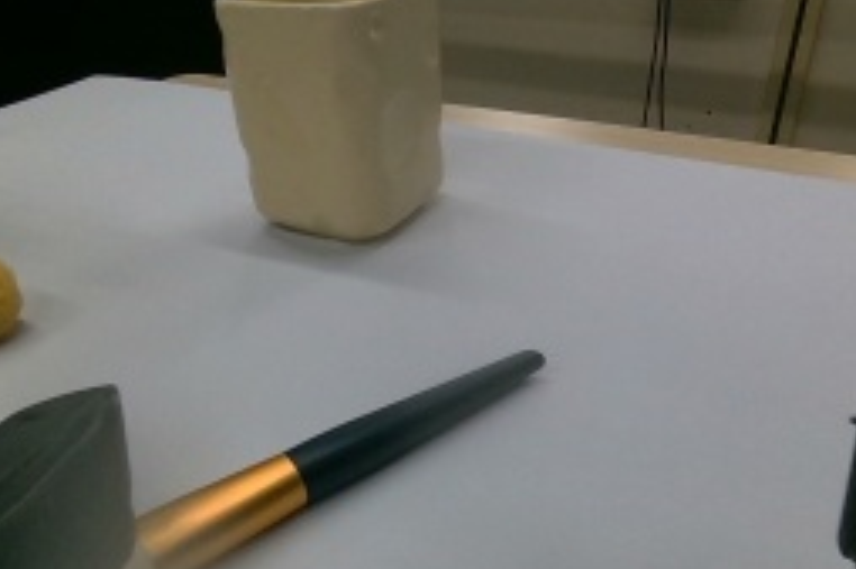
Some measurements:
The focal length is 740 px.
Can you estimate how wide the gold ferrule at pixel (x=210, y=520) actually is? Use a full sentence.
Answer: In reality, the gold ferrule at pixel (x=210, y=520) is 0.7 in wide.
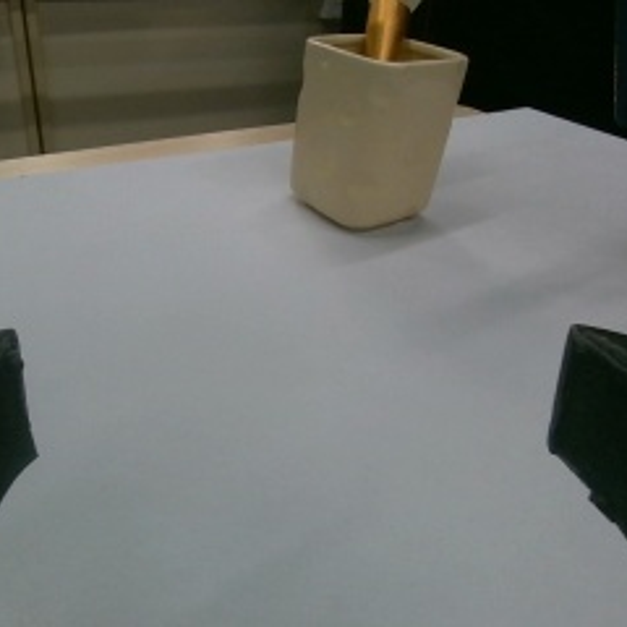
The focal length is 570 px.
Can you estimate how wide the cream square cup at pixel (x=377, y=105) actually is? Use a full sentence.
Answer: In reality, the cream square cup at pixel (x=377, y=105) is 3.8 in wide.
